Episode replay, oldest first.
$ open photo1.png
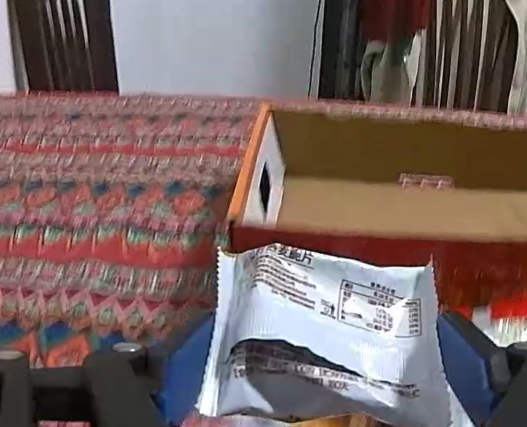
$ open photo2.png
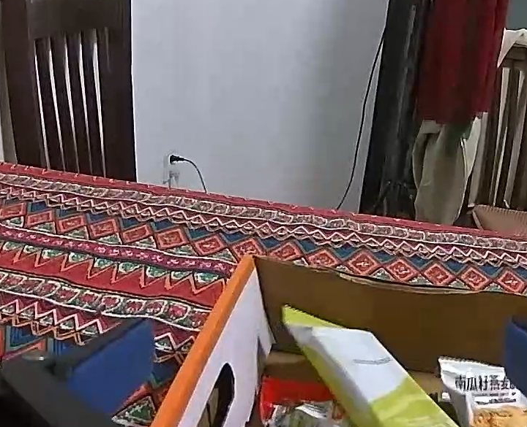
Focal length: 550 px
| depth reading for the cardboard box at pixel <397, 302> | 0.334 m |
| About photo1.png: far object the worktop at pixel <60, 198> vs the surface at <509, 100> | the surface at <509, 100> |
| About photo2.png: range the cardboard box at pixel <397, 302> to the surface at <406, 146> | 1.364 m |
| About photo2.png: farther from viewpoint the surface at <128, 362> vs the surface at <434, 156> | the surface at <434, 156> |
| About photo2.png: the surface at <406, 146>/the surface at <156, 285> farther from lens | the surface at <406, 146> |
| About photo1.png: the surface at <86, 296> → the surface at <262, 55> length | 1.757 m |
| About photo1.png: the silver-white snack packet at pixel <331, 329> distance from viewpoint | 0.146 m |
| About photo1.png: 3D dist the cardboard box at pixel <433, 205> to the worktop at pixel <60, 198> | 0.345 m |
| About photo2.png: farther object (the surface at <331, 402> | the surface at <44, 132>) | the surface at <44, 132> |
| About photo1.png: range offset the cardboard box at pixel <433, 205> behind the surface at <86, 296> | 0.131 m |
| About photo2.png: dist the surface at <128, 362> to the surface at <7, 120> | 0.787 m |
